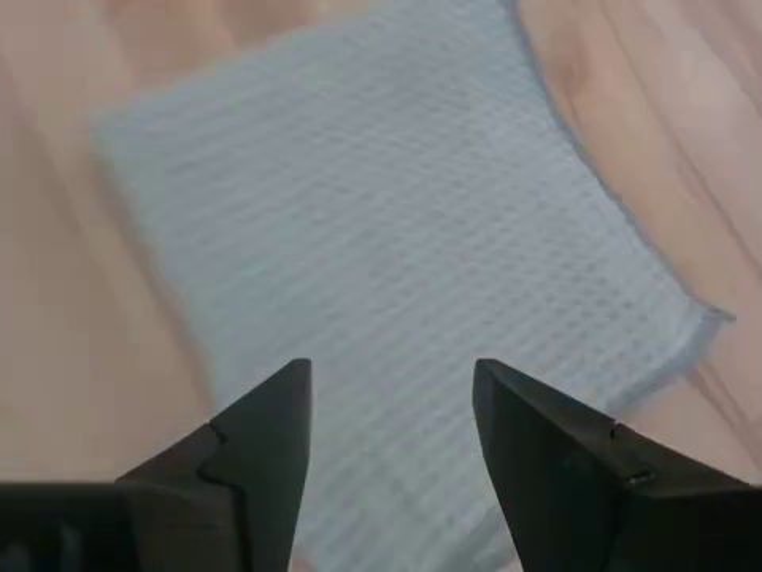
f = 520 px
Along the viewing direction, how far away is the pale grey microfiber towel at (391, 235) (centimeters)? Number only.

22

